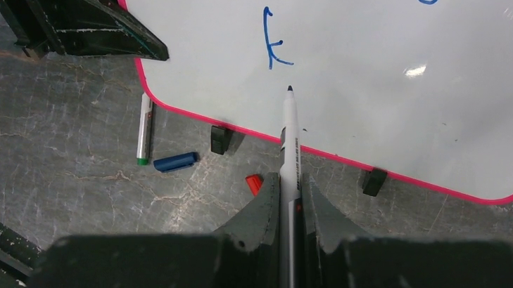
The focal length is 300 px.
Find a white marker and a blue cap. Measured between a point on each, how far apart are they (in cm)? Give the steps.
White marker: pixel (290, 171), depth ≈ 12.9 cm
Blue cap: pixel (182, 161), depth ≈ 30.5 cm
Difference in the image plane ≈ 11.2 cm
Depth difference = 30.5 - 12.9 = 17.6 cm
Total distance = √(difference in the image plane² + depth difference²) = √(11.2² + 17.6²) = 20.9 cm
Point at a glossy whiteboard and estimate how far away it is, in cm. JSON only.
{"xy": [435, 64], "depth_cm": 19.8}
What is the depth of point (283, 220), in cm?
9.0
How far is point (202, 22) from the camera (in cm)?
22.5
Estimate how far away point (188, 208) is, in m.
0.312
